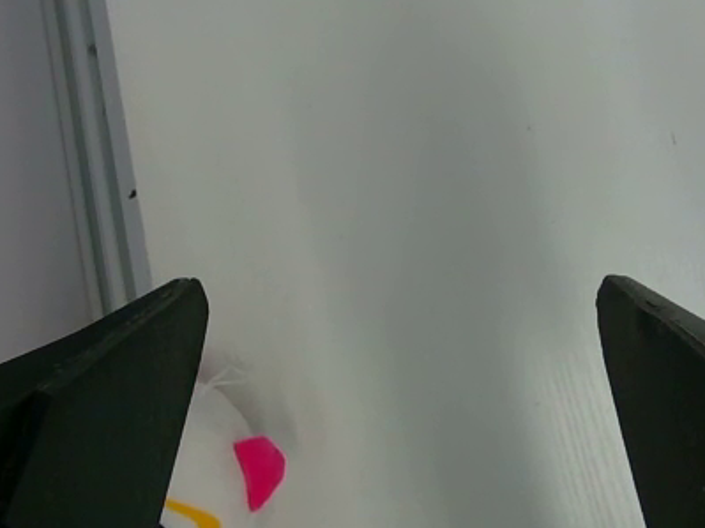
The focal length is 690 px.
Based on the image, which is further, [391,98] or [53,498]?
[391,98]

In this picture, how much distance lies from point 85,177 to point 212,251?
5.23 inches

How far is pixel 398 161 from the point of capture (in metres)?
0.438

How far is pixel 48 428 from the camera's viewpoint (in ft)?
0.293

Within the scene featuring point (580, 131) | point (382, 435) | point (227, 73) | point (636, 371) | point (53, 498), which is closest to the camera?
point (53, 498)

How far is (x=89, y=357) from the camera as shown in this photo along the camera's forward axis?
4.01 inches

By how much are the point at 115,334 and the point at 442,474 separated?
35.0 cm

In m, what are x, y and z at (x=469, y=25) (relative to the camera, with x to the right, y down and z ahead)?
(0.075, -0.153, 0.428)

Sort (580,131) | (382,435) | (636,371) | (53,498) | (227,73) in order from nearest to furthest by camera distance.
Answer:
(53,498) < (636,371) < (580,131) < (382,435) < (227,73)

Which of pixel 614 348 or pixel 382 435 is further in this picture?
pixel 382 435

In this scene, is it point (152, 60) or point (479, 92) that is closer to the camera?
point (479, 92)

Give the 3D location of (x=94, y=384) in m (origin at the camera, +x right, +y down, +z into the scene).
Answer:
(-0.036, 0.017, 0.101)

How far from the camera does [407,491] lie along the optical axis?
0.433 metres

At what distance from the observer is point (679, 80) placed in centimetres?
39.7

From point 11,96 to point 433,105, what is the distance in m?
0.299

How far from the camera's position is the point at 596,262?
0.408 meters

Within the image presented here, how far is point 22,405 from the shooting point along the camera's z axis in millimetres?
85

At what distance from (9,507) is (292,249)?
37.4 cm

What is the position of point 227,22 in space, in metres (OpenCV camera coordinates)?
(-0.086, -0.167, 0.468)

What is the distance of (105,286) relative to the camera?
1.688 feet

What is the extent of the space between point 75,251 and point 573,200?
1.184ft

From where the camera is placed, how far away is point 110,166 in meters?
0.509

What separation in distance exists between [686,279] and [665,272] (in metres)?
0.013
